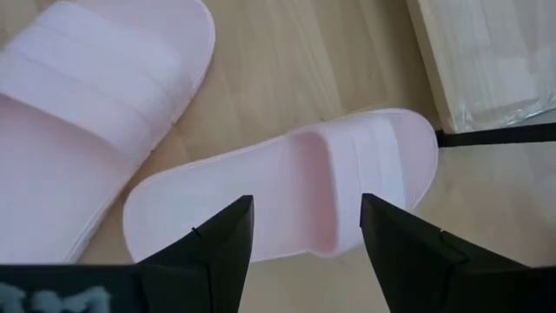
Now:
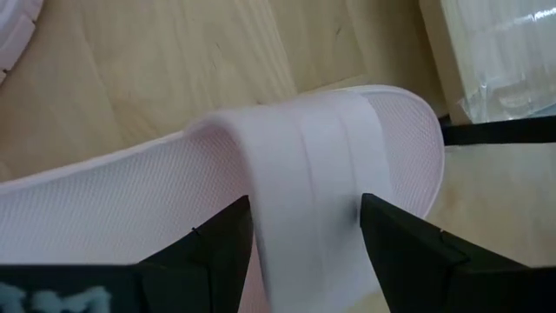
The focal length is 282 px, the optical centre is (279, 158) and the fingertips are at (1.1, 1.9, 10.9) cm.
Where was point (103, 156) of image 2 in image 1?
[239, 147]
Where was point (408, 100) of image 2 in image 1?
[415, 119]
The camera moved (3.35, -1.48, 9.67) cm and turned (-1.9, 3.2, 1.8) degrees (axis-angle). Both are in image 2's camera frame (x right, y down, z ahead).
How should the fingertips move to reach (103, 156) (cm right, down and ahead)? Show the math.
Same point in image 1: (239, 147)
Lens distortion: small
Corrected for the turn = (239, 147) rotated by (1.9, -3.2, -1.8) degrees = (222, 139)
Disparity in x = 222 − 103 = 119 px
Pixels from centre = 222 − 279 = -57 px
Depth = (focal length × move right − pixels from centre × move ahead) / disparity = (282 × 3.35 − (-57) × 9.67) / 119 = (944.7 − (-551.19)) / 119 = 1495.89 / 119 = 12.6 cm
Right of the camera = (x − centre x) × depth / focal length = (103 − 279) × 12.6 / 282 = -7.9 cm
Down from the camera = (y − centre y) × depth / focal length = (156 − 158) × 12.6 / 282 = -0.1 cm
Offset = (right, down, depth) − fingertips = (-7.9, -0.1, 12.6) − (1.1, 1.9, 10.9) = (-9.0, -2.0, 1.7) cm
Between the fingers? no
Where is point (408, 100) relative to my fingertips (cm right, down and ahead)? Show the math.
Same point in image 1: (415, 119)
Lens distortion: small, but the shift is too small to rely on once the turn is undone
Depth by eye ≈ 15.2 cm
Right of the camera = (x − centre x) × depth / focal length = (408 − 279) × 15.2 / 282 = 7.0 cm
Down from the camera = (y − centre y) × depth / focal length = (100 − 158) × 15.2 / 282 = -3.1 cm
Offset = (right, down, depth) − fingertips = (7.0, -3.1, 15.2) − (1.1, 1.9, 10.9) = (5.9, -5.0, 4.3) cm
Between the fingers? no
